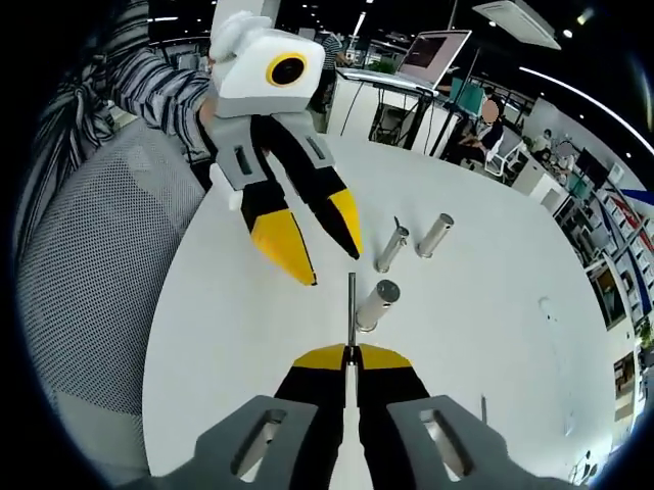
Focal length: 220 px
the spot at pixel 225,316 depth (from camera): 17.4 centimeters
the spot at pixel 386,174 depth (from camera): 39.0 centimeters
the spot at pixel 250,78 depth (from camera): 9.2 centimeters
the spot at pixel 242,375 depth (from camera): 14.6 centimeters
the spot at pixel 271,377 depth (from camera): 15.1 centimeters
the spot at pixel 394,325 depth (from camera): 20.4 centimeters
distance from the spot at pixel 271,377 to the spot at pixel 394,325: 12.8 centimeters
